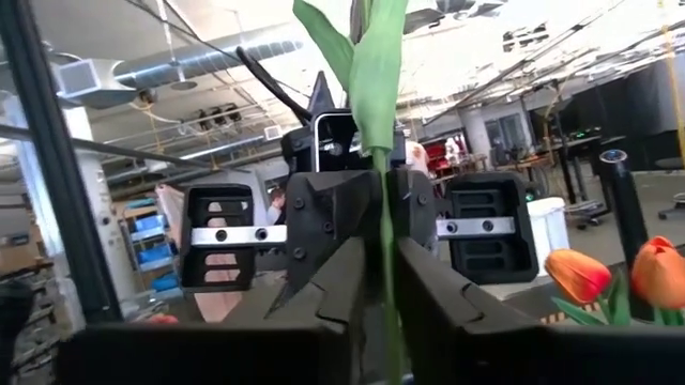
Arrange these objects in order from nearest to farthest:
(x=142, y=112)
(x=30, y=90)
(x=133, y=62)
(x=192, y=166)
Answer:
1. (x=30, y=90)
2. (x=133, y=62)
3. (x=142, y=112)
4. (x=192, y=166)

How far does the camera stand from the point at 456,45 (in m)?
4.61

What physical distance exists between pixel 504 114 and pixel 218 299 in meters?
4.50

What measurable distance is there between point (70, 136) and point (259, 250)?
46.6cm

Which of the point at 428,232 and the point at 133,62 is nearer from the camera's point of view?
the point at 428,232

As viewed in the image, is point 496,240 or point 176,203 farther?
point 176,203

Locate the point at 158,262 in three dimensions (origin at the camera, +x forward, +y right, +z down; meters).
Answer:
(4.658, -2.546, 0.933)

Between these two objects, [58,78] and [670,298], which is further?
[58,78]

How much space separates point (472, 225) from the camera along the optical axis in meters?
0.19

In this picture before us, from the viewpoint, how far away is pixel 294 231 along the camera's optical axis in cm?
16.7

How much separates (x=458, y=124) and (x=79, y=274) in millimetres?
5161

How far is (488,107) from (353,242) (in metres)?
5.51

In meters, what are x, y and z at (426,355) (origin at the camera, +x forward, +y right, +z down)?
(0.075, 0.017, 0.035)

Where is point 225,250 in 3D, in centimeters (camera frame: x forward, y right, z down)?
(18.7, -6.6, 3.1)

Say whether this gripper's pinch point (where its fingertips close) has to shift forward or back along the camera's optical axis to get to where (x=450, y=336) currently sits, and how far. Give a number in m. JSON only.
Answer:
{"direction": "back", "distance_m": 0.047}

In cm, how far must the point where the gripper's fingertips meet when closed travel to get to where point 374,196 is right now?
2.0

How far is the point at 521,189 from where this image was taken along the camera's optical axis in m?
0.20

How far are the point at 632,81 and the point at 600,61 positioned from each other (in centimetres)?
72.6

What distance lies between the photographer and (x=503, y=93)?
198.14 inches

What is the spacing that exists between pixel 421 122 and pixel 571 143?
76.17 inches

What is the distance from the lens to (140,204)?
4.75m

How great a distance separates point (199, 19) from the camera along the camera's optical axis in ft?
10.49

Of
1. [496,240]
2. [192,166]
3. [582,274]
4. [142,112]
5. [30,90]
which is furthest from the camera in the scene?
[192,166]

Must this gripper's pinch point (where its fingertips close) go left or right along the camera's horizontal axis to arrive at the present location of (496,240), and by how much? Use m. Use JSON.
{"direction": "right", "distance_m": 0.075}

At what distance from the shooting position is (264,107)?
16.770 feet

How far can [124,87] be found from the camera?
3.16 m

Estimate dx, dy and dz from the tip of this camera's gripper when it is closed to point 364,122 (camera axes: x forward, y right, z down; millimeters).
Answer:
(17, -4, -44)
